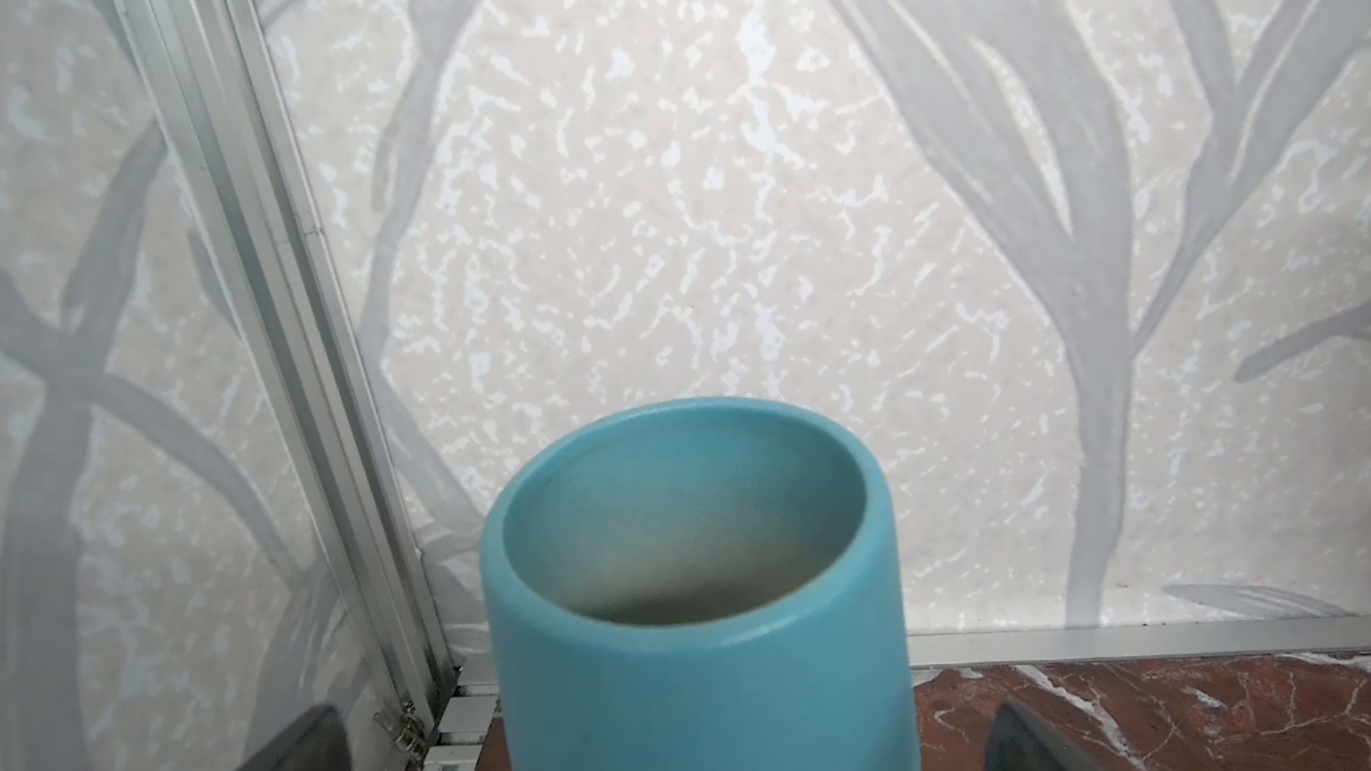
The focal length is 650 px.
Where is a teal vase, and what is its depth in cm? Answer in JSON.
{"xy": [705, 746], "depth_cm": 8.8}
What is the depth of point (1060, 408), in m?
0.328
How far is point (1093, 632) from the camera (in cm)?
35.2
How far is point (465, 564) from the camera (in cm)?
38.2
